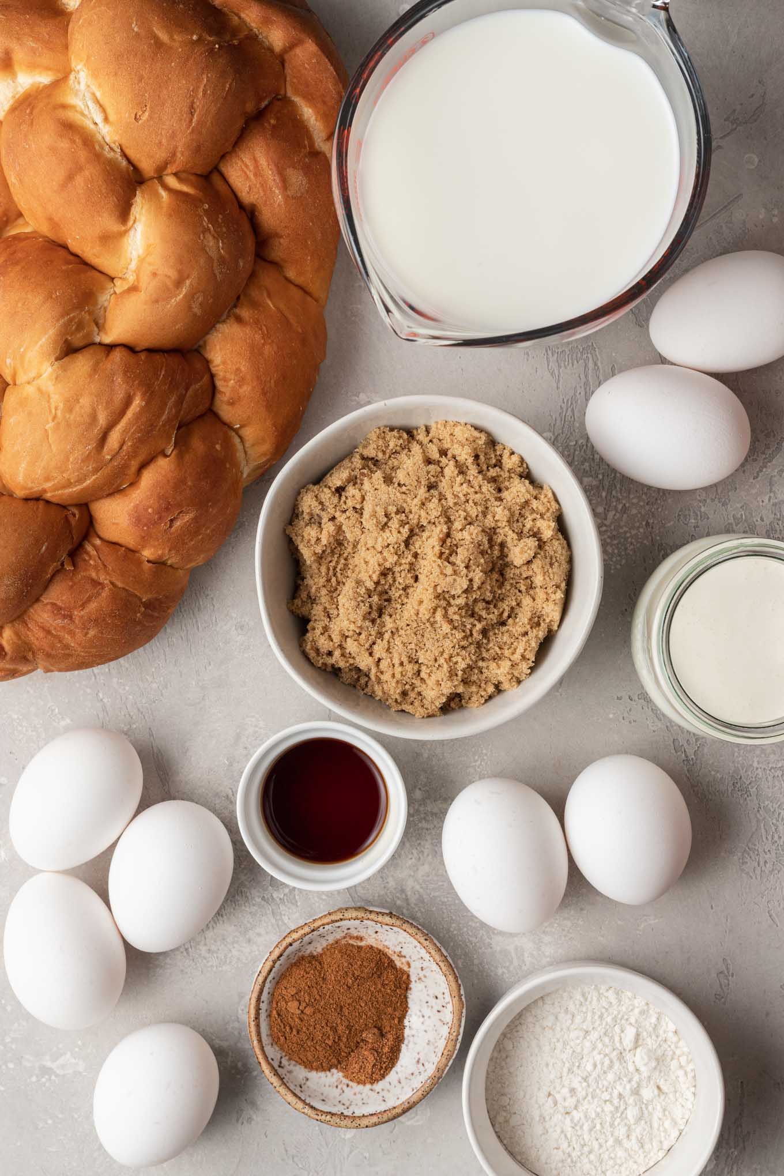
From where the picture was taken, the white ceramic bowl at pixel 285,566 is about 461 mm away.
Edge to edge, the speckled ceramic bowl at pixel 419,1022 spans 76 mm.
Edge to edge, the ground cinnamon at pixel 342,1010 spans 49 mm.
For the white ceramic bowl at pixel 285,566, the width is 116 mm.
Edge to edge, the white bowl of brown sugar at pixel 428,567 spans 116 mm.
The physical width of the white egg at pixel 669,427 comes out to 40 mm.
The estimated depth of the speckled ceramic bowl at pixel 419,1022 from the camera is 486 mm.
